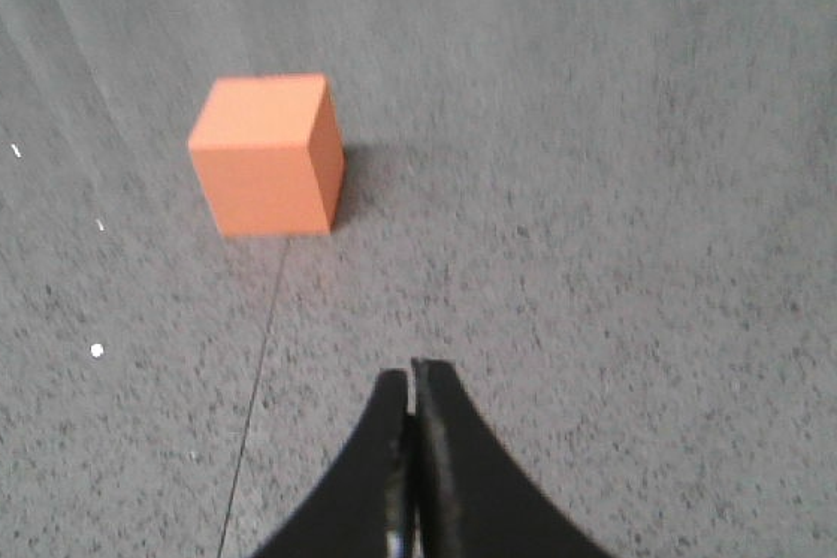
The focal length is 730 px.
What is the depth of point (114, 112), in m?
0.50
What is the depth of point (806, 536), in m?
0.26
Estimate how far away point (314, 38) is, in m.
0.55
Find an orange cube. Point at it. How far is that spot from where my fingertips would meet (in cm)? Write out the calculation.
Where the fingertips would meet: pixel (422, 421), depth ≈ 11.7 cm
Orange cube: pixel (263, 139), depth ≈ 35.8 cm
Forward = object depth - fingertip depth = 35.8 - 11.7 = 24.1 cm
Right of the fingertips ≈ -7.1 cm
Down from the fingertips ≈ -7.0 cm
Straight-line distance = √(forward² + right² + down²) = √(24.1² + (-7.1)² + (-7.0)²) = 26.1 cm
